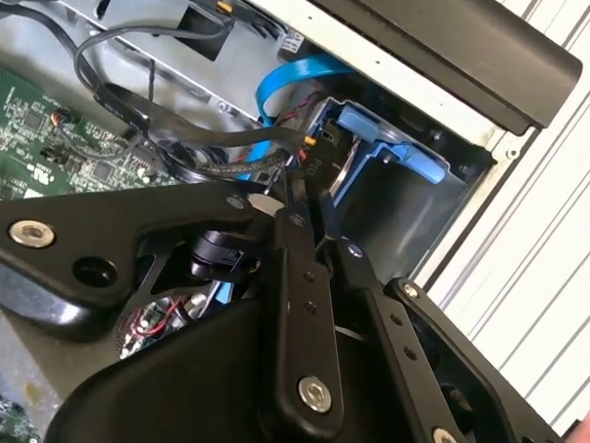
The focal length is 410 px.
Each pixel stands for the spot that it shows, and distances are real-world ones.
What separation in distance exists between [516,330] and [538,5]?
0.259m

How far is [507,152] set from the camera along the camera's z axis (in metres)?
0.154

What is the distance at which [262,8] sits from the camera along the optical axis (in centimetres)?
14.0

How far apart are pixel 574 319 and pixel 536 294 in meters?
0.043

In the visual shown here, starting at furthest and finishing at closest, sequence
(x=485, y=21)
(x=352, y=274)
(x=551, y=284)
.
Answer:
(x=551, y=284)
(x=485, y=21)
(x=352, y=274)

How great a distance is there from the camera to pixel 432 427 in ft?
0.227

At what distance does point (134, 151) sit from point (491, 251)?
29.4 cm

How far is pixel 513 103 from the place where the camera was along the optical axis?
0.148 m

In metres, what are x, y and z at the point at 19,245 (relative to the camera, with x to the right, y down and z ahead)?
(-0.045, 0.004, 0.066)

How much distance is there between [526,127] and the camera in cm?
15.1

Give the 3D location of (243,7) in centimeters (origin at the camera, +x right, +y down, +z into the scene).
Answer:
(-2.4, -10.0, 18.6)

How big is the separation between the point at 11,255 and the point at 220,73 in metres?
0.170

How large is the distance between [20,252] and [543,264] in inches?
14.74

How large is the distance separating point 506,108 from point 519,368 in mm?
300

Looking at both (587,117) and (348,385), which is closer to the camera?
(348,385)

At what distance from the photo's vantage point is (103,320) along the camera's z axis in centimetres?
6.7

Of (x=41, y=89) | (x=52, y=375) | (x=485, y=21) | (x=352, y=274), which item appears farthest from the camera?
(x=41, y=89)

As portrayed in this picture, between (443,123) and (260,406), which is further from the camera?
(443,123)

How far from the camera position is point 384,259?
0.704 ft

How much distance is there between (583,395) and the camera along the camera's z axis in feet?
1.226

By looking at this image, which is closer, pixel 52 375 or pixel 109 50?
pixel 52 375

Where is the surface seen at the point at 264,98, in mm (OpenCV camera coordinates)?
(-12, -50, 164)

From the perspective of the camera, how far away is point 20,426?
0.345 m
